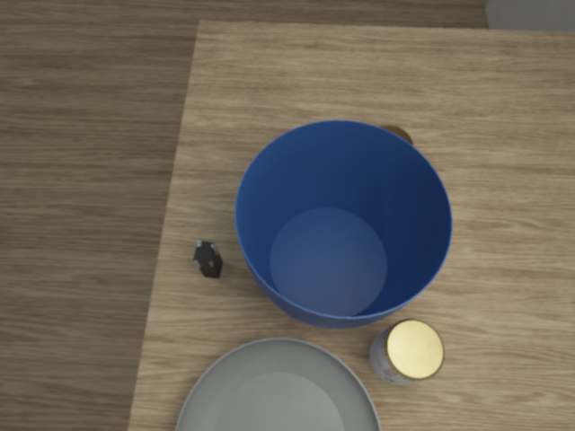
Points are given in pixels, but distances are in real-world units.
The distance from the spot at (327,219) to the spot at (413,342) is 10 inches.
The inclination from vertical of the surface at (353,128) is 0°.
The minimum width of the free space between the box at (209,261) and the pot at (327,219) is 2 inches.
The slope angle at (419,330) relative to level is 0°.
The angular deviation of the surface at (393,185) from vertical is 7°.
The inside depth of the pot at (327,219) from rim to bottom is 8 inches.
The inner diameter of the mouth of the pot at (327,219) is 10 inches.
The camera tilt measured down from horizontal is 66°.
